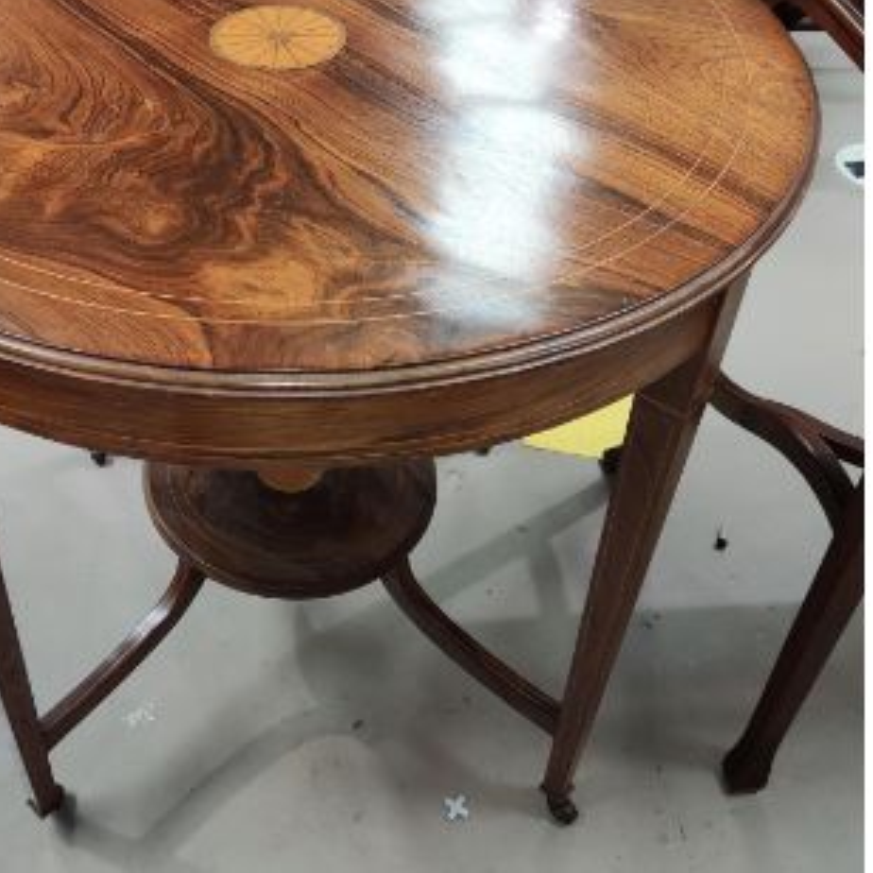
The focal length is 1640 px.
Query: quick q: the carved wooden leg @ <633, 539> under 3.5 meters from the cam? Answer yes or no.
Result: yes
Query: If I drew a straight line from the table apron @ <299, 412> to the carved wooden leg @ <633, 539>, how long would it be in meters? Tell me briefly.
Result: roughly 0.42 meters
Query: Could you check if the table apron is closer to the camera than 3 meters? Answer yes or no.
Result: yes
